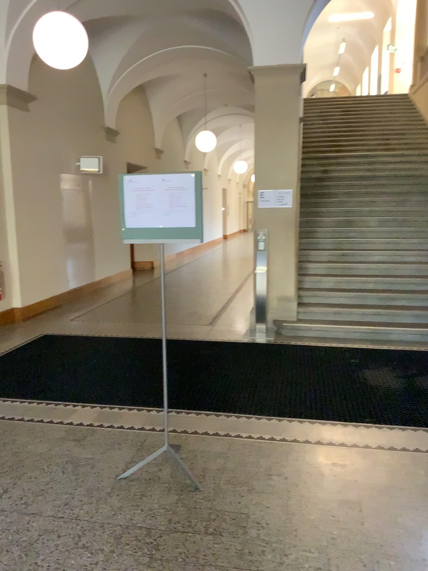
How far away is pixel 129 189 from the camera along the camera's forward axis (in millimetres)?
2750

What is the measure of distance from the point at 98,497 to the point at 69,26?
13.0ft

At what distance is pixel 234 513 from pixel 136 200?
1791mm

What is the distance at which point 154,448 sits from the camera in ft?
10.5

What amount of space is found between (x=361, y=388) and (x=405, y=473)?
1329mm

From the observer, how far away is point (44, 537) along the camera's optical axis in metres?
2.34

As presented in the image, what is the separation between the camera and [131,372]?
4.63m

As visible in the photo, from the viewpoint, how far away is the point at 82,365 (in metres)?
4.82

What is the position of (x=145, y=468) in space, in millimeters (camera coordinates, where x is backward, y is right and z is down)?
(-2939, -421, 1168)

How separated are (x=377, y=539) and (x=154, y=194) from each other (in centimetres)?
213

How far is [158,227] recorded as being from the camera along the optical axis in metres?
2.73

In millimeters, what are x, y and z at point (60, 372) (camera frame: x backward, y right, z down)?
(-4637, -1490, 909)

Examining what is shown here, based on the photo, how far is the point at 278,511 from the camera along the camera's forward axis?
2.53 m

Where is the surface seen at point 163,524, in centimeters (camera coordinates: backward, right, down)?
(-243, -26, 125)

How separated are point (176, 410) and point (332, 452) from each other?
1263 mm

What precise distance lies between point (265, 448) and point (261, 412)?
0.55 metres

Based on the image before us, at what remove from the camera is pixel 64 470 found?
2.93 m

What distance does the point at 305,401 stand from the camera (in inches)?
154
